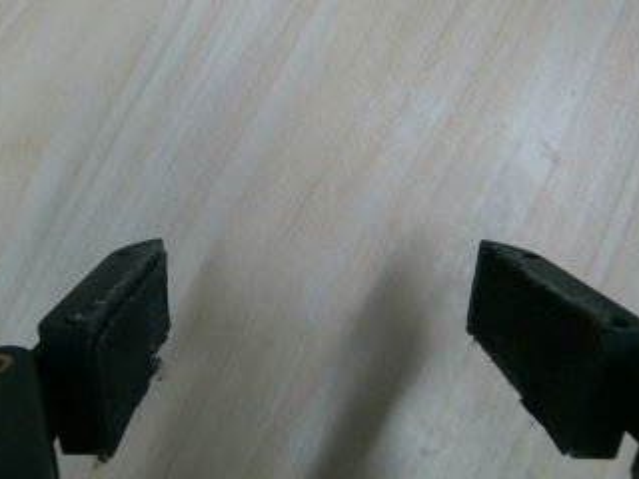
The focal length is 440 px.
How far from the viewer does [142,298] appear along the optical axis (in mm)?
76

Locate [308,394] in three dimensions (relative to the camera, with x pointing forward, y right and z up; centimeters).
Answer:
(11.7, -0.3, -4.2)

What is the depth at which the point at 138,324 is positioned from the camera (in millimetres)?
75

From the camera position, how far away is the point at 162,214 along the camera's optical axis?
0.388 feet

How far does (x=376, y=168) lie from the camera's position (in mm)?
126

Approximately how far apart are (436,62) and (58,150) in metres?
0.11

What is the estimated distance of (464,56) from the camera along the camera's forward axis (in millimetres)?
133

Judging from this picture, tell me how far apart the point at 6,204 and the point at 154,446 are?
3.08 inches

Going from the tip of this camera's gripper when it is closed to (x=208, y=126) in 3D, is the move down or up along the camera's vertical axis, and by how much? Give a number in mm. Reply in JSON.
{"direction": "up", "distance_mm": 40}

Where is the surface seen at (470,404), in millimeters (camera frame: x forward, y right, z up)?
(121, 41, -45)

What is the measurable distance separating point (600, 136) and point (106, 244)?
5.75 inches

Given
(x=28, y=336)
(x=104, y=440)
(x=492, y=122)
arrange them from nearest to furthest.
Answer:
(x=104, y=440)
(x=28, y=336)
(x=492, y=122)

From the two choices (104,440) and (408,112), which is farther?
(408,112)

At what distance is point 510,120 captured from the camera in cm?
13.2

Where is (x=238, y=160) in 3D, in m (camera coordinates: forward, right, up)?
(0.122, -0.023, 0.022)

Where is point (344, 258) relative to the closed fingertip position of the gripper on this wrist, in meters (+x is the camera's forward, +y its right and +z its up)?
(0.008, 0.007, 0.002)

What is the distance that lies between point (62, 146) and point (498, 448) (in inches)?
5.78

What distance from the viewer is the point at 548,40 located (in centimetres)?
13.6

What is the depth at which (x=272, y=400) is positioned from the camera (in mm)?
116

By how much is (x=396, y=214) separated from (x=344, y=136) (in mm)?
27

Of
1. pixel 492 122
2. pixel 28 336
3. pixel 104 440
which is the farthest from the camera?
pixel 492 122

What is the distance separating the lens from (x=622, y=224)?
0.433 ft

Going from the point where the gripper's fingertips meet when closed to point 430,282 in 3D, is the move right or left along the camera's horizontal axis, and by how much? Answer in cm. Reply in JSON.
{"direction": "right", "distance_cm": 3.1}

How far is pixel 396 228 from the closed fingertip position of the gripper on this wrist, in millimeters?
27

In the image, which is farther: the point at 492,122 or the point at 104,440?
the point at 492,122

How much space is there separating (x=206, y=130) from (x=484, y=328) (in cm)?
8.8

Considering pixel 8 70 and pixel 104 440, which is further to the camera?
pixel 8 70
